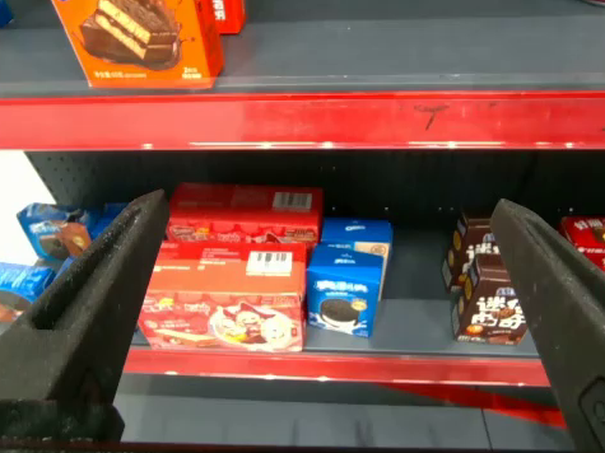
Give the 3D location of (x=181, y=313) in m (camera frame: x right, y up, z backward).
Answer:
(-0.158, -0.113, -0.536)

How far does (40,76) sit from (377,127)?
27.9cm

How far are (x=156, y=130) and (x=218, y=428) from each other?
749 mm

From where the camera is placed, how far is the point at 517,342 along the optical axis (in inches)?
23.37

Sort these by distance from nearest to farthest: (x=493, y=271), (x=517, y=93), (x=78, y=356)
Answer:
(x=78, y=356), (x=517, y=93), (x=493, y=271)

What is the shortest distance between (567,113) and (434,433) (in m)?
0.799

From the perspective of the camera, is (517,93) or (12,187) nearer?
(517,93)

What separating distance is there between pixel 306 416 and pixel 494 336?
0.489m

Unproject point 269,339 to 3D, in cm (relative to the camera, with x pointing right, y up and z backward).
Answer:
(-4.6, -15.2, -56.0)

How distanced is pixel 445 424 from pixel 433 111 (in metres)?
0.818

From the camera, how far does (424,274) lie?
67.7cm

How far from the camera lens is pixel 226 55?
34.7 cm

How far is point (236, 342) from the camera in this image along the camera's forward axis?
57.2 cm

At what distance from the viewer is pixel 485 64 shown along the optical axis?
1.057 feet

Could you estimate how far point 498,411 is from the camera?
90.5 centimetres

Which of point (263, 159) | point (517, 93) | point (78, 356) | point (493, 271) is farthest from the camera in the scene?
point (263, 159)

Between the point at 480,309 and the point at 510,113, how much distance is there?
0.329 metres

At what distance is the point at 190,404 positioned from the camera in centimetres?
90.7

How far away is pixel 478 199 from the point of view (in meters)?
0.717

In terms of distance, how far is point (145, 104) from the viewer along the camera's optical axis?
31.5cm

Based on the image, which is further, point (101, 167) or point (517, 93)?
point (101, 167)

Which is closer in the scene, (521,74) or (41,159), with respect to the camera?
(521,74)

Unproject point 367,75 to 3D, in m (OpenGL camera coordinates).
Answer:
(0.047, 0.111, -0.310)
